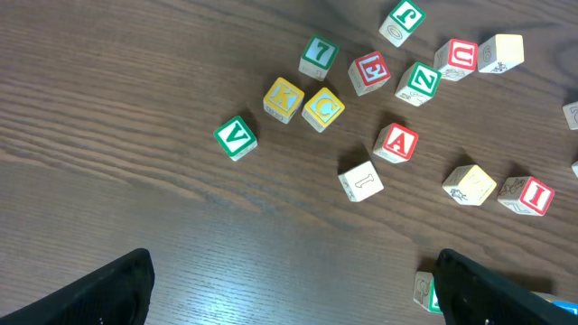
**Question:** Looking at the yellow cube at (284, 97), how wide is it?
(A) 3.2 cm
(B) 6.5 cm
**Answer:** A

